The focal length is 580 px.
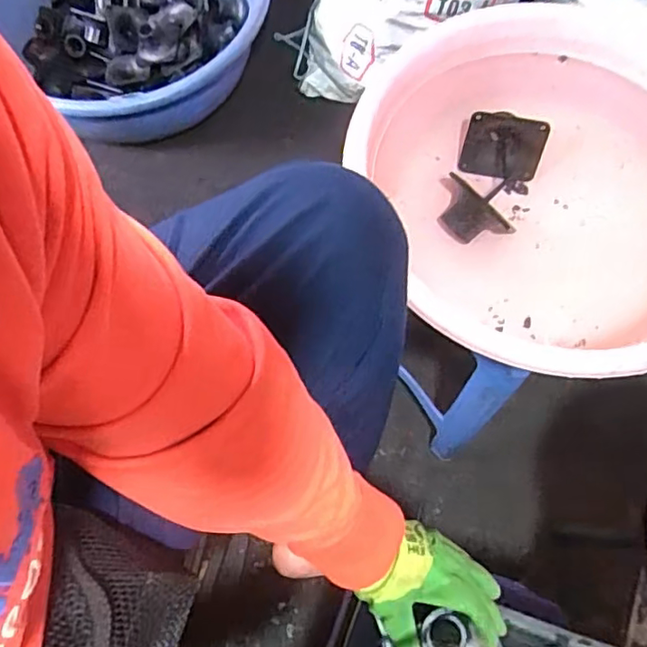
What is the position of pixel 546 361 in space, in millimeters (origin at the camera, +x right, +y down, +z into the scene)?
(197, 34, 521)

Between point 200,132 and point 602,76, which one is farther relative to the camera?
point 200,132

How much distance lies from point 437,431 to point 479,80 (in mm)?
537

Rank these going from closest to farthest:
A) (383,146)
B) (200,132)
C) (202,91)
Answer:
(383,146) < (202,91) < (200,132)

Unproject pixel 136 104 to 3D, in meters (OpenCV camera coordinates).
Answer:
(-0.359, -0.418, 1.133)

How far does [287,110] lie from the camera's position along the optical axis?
1.387m

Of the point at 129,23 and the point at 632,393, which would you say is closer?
the point at 632,393

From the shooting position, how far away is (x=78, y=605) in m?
0.281

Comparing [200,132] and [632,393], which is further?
[200,132]

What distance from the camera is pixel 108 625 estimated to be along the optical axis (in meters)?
0.283

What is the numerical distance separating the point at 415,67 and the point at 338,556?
528 mm

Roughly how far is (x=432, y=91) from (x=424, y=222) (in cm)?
15.1

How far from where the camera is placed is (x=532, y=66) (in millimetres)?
722

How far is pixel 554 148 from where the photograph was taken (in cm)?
72.3

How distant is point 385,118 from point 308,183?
30.1cm

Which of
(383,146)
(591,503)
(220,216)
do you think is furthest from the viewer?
(591,503)

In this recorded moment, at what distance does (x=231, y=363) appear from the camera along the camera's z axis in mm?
294

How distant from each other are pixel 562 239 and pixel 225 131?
35.83 inches

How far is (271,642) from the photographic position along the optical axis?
3.027 feet

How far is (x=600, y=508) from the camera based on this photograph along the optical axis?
3.094 ft

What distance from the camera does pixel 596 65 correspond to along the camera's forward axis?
2.355 ft

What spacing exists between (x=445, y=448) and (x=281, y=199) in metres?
0.740

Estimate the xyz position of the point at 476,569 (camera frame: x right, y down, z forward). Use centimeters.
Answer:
(13.1, 21.1, 49.3)
